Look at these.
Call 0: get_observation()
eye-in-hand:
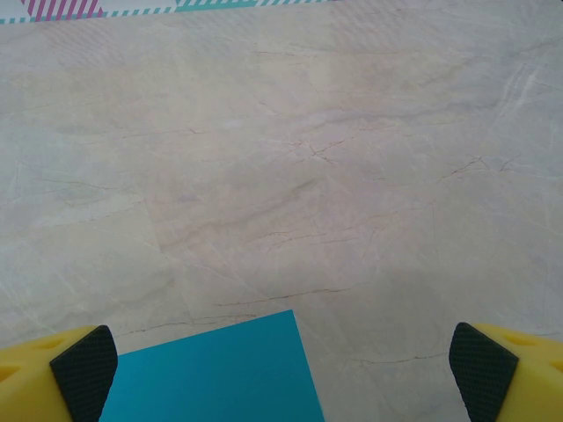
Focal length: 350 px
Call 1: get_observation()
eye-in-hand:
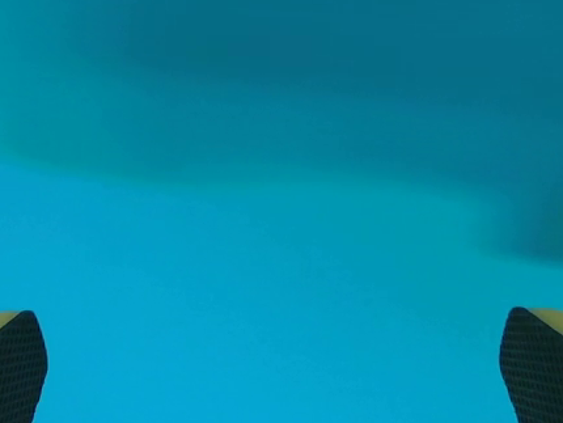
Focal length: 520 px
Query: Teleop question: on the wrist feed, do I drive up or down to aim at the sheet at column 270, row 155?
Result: up
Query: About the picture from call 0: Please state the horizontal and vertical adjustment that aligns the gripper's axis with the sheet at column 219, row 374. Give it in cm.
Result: 2.6 left / 5.1 down
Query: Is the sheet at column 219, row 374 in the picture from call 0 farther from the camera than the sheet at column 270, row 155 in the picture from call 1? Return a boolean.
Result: True
